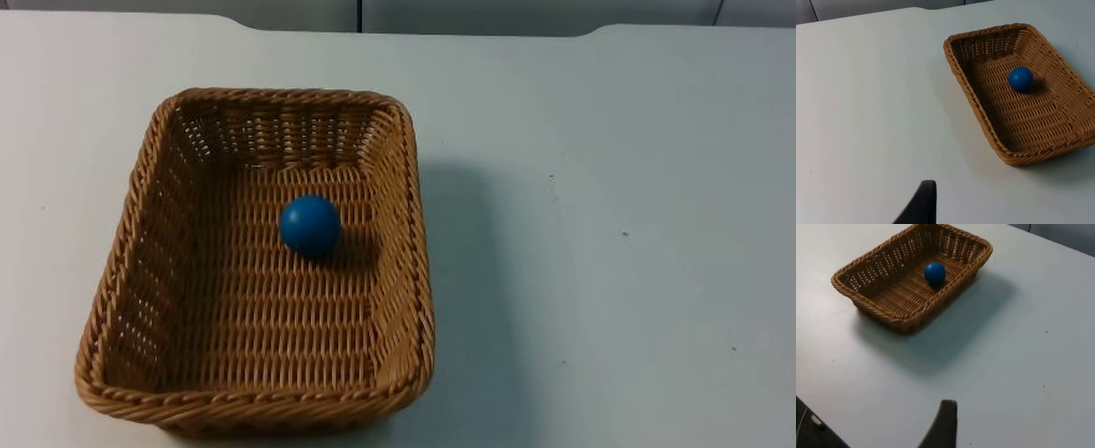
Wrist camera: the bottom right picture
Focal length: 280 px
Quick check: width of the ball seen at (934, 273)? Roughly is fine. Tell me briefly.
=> Around 2 in across.
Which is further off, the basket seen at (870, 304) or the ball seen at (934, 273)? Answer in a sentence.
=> The ball is deeper.
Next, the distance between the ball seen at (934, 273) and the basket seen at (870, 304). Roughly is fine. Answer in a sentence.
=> My estimate is 6 in.
